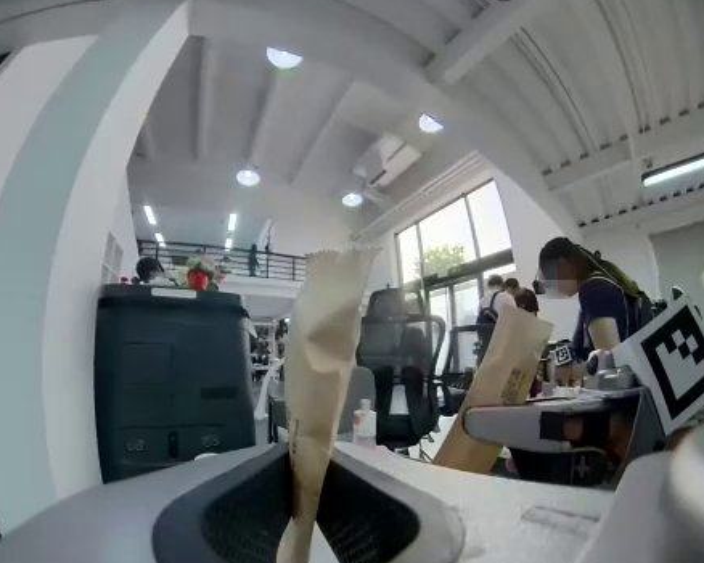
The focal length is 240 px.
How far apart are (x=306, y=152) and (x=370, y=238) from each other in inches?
120.95

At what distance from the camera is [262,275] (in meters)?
6.134

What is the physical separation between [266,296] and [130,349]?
5.615 metres

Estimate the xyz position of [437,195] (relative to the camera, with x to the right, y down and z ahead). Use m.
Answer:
(2.060, -2.050, 5.768)

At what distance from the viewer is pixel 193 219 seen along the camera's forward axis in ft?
17.922

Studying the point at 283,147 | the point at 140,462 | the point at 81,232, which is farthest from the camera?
the point at 283,147

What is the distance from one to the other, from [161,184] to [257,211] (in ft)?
8.438

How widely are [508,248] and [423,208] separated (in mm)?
2300

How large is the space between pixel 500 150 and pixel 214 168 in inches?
228.42

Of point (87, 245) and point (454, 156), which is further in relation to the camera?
point (454, 156)

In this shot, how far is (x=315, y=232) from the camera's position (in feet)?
23.016

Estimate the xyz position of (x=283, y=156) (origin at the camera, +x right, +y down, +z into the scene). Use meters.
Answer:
(-1.542, -3.076, 5.541)

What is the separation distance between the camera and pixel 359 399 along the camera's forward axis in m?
0.876

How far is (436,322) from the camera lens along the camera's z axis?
130.3 cm

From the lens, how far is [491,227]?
5068 millimetres

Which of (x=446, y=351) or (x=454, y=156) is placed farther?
(x=454, y=156)

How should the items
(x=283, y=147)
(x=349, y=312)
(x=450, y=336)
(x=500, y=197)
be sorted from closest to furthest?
1. (x=349, y=312)
2. (x=450, y=336)
3. (x=500, y=197)
4. (x=283, y=147)

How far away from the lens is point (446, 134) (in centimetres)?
500.2

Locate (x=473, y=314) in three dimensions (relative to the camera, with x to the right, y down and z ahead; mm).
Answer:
(2728, 672, 5308)

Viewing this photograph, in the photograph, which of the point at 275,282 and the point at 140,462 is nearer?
the point at 140,462

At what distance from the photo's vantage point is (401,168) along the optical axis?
5766 mm

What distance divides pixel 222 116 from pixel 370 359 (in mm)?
5649

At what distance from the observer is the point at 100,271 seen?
1.479 ft
